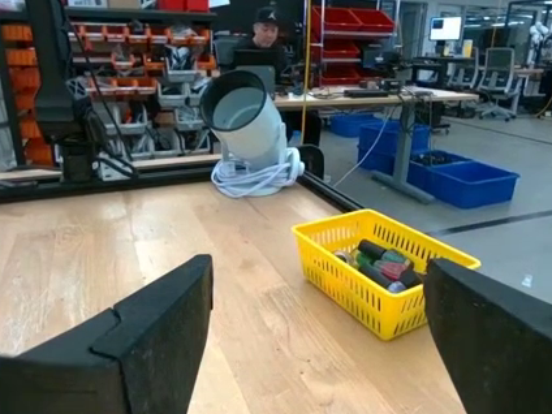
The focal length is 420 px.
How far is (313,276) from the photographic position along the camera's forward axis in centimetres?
43.4

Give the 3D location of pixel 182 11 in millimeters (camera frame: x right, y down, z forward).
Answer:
(-472, -996, 2118)

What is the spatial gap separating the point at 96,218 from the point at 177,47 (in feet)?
5.726

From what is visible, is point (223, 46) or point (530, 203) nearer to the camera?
point (223, 46)

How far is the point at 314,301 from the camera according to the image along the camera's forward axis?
415 millimetres

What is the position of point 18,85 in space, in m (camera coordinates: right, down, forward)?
(-1.368, -0.648, 2.213)

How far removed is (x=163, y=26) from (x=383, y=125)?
5.948 feet

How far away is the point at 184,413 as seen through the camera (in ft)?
0.283

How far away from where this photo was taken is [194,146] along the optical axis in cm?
231.0

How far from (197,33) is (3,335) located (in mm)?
2060

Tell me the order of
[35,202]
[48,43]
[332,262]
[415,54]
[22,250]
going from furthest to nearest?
[415,54] → [35,202] → [48,43] → [22,250] → [332,262]

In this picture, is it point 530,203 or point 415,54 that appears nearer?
point 530,203

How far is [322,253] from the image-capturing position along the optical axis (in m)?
0.400

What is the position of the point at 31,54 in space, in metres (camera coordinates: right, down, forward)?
(-1.243, -0.779, 2.116)

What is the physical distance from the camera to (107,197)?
67.6 centimetres

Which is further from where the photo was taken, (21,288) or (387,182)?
(387,182)

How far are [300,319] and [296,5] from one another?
4804 millimetres

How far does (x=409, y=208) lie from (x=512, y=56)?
319.0cm

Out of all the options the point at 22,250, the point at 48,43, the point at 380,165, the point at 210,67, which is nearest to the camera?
the point at 22,250

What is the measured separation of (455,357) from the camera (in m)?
0.091

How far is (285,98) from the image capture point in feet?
7.573

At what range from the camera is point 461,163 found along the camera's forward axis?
3061 mm

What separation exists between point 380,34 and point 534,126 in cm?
232.0
